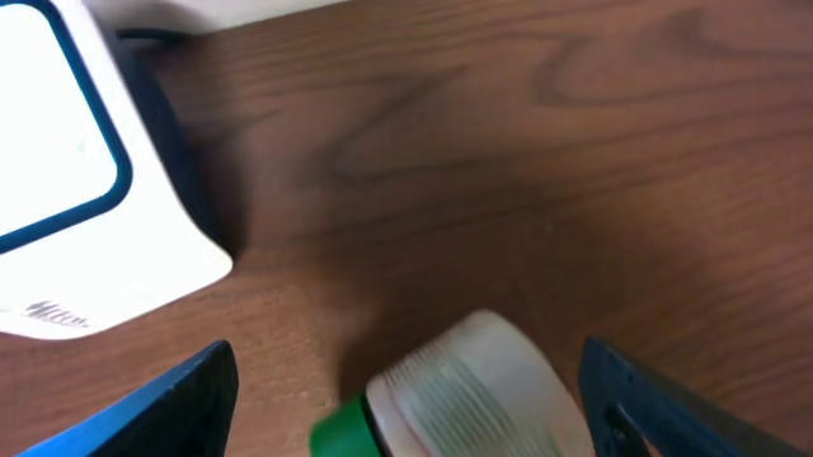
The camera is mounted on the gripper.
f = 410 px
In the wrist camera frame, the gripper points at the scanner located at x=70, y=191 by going up.
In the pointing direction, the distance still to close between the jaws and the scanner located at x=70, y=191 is 6.0 centimetres.
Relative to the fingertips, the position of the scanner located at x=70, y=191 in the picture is higher.
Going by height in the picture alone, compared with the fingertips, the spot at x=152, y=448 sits lower.
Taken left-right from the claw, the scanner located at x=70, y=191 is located 11.4 centimetres left.
